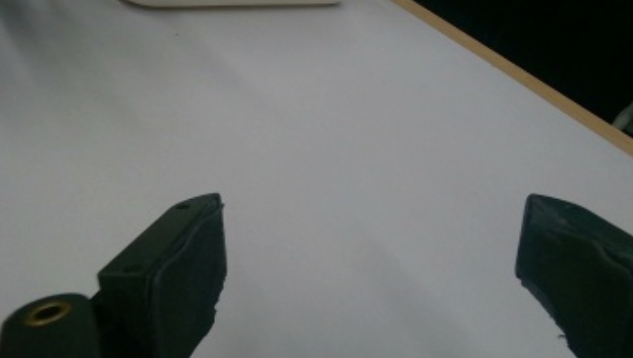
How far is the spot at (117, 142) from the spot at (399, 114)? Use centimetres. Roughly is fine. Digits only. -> 19
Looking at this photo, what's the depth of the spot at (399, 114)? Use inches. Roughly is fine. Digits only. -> 12
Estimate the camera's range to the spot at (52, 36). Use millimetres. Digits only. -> 275
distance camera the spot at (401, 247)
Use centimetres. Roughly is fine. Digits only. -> 20
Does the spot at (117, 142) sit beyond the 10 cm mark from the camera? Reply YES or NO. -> YES
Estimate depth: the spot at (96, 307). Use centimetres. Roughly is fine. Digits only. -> 7
